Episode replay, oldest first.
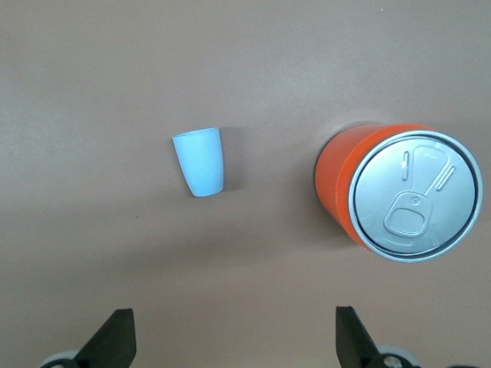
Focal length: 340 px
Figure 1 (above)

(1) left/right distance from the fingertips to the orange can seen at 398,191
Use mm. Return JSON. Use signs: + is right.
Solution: {"right_mm": 189}
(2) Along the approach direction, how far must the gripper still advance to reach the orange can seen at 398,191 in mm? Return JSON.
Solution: {"estimate_mm": 266}
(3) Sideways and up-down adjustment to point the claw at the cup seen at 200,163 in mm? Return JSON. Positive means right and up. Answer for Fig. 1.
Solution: {"right_mm": -80, "up_mm": 56}
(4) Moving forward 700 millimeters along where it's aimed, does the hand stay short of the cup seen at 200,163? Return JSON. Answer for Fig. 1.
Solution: {"estimate": false}
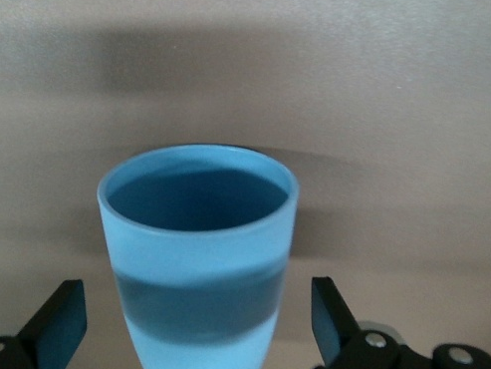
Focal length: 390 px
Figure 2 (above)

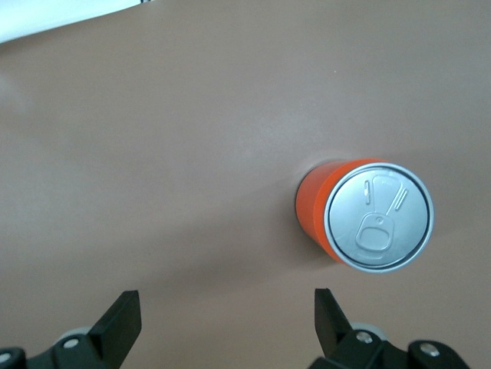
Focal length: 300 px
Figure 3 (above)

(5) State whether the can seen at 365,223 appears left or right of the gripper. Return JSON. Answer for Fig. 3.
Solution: {"estimate": "right"}
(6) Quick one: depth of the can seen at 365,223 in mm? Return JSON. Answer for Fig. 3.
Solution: {"estimate_mm": 454}
